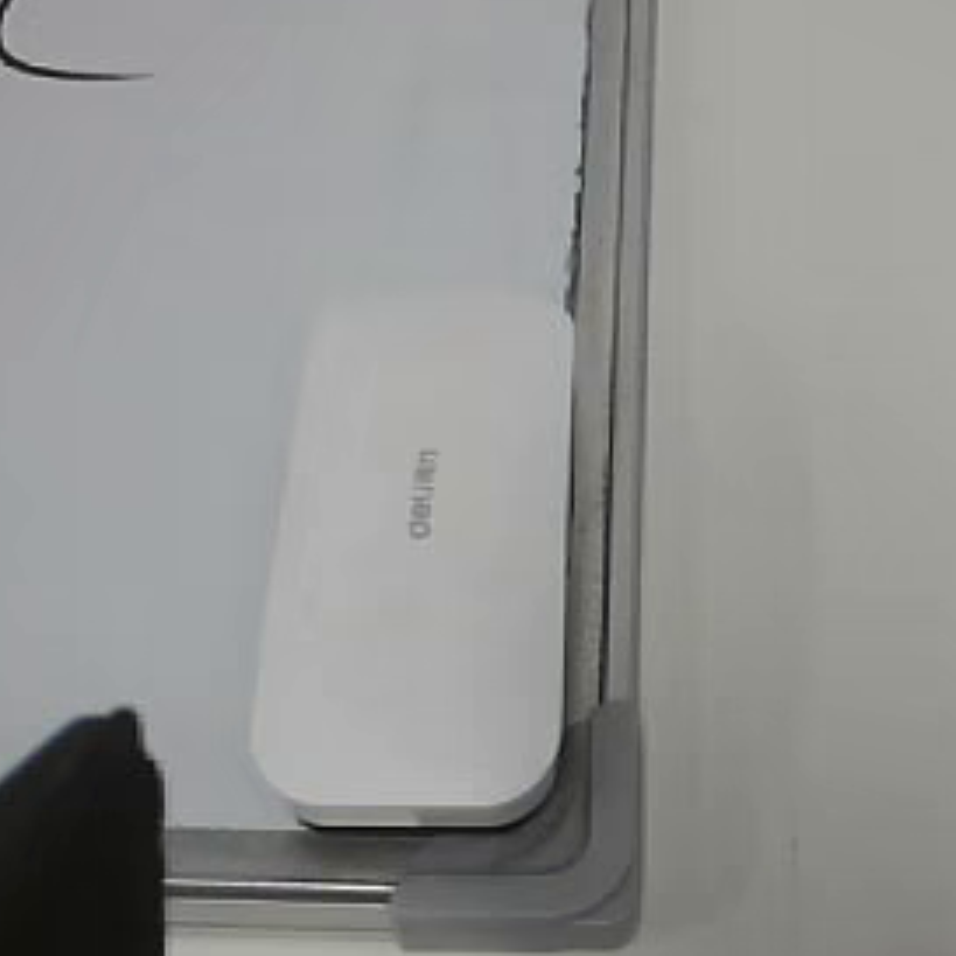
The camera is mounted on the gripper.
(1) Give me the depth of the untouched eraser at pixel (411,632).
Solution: 34 centimeters
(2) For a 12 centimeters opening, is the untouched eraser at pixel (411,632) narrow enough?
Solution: Yep
